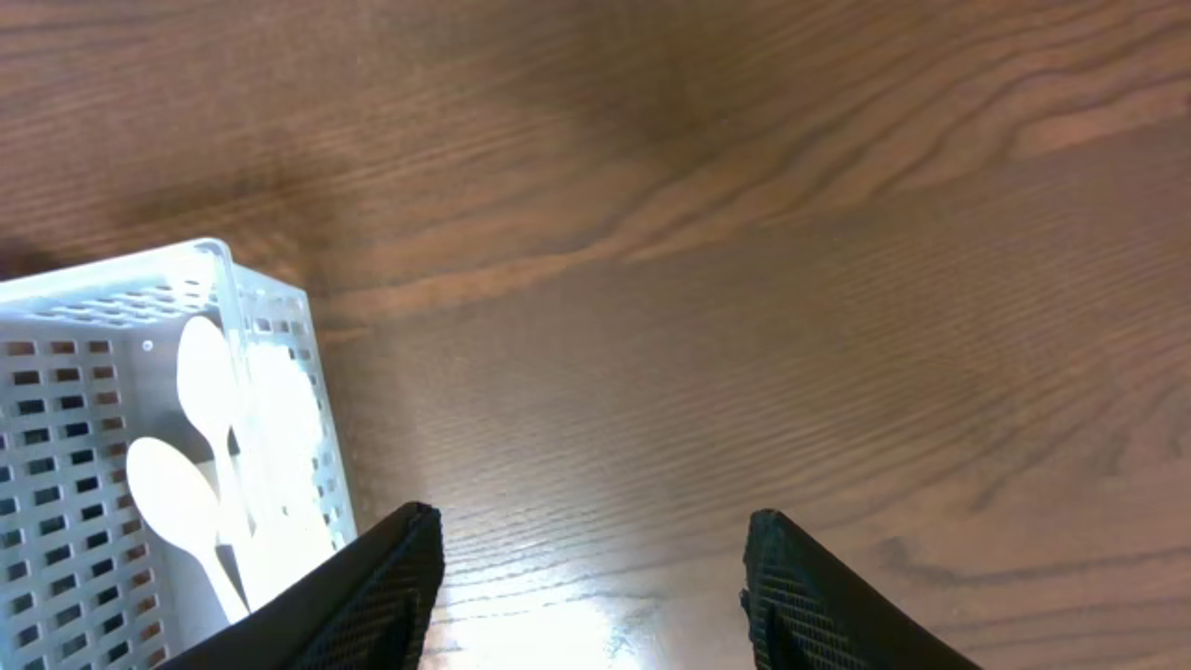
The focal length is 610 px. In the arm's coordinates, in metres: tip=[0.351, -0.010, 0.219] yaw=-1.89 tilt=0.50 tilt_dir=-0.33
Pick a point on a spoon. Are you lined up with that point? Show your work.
Spoon: at (172, 490)
Going straight down, the gripper lands at: (590, 426)
Offset right in the image ~ -0.212 m
Offset up in the image ~ -0.032 m
Image right, in the arm's axes = (cos(yaw), sin(yaw)) = (cos(-1.89), sin(-1.89)) = (-0.314, -0.949)
Image up, in the arm's axes = (-sin(yaw), cos(yaw)) = (0.949, -0.314)
Move = offset right * image right + offset up * image up = -0.212 * (-0.314, -0.949) + (-0.032) * (0.949, -0.314) = (0.036, 0.211) m
Goal = tip + move = (0.351, -0.010) + (0.036, 0.211) = (0.387, 0.201) m
Length of the move = sqrt(0.036**2 + 0.211**2) = 0.214 m
Lined up (within 0.02 m)? 0.214 >= 0.02, so no
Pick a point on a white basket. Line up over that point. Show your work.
White basket: at (108, 603)
Going straight down, the gripper lands at: (590, 426)
Offset right in the image ~ -0.229 m
Offset up in the image ~ -0.083 m
Image right, in the arm's axes = (cos(yaw), sin(yaw)) = (cos(-1.89), sin(-1.89)) = (-0.314, -0.949)
Image up, in the arm's axes = (-sin(yaw), cos(yaw)) = (0.949, -0.314)
Move = offset right * image right + offset up * image up = -0.229 * (-0.314, -0.949) + (-0.083) * (0.949, -0.314) = (-0.007, 0.243) m
Goal = tip + move = (0.351, -0.010) + (-0.007, 0.243) = (0.344, 0.233) m
Length of the move = sqrt((-0.007)**2 + 0.243**2) = 0.243 m
Lined up already (within 0.02 m)? 0.243 >= 0.02, so no
